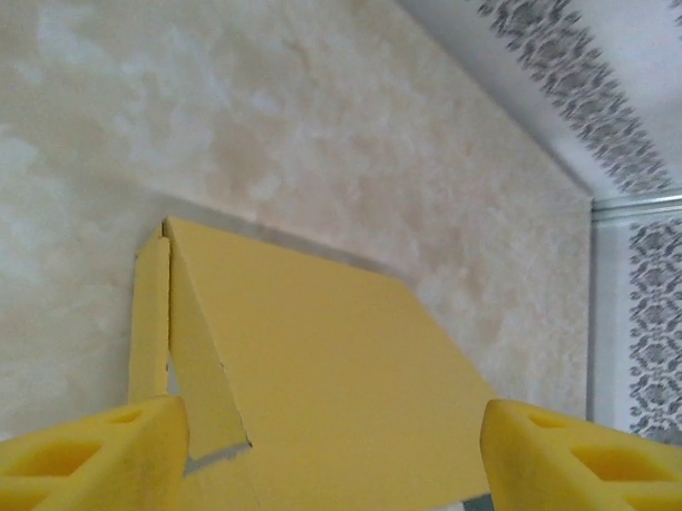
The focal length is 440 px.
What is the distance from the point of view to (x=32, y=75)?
7.78 inches

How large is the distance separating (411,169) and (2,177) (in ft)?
0.97

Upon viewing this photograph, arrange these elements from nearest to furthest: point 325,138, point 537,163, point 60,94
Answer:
1. point 60,94
2. point 325,138
3. point 537,163

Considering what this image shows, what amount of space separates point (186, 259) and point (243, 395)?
7.2 cm

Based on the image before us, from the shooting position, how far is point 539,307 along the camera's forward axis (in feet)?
1.82

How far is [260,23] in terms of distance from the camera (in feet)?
0.95

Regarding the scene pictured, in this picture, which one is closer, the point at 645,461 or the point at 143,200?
the point at 645,461

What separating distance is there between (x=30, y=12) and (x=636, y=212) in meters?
0.82

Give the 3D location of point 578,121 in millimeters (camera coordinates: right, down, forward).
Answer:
(304, -171, 564)

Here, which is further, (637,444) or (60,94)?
(60,94)

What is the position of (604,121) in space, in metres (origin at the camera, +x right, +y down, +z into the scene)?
(0.333, -0.169, 0.558)

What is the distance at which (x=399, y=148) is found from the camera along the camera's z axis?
381mm

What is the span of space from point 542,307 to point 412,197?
28.4 cm

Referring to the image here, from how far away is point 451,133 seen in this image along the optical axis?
1.447 feet

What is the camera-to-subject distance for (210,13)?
0.26 metres

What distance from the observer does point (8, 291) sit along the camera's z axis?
0.608 ft

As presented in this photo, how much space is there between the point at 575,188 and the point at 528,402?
0.35m

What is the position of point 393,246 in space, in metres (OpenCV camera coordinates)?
(0.044, -0.007, 0.367)

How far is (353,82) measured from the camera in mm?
348

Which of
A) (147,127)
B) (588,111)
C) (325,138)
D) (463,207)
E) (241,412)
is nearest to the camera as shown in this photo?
(241,412)

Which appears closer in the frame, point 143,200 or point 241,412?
point 241,412

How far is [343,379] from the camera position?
20.5 cm

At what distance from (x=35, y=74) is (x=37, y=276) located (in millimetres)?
94
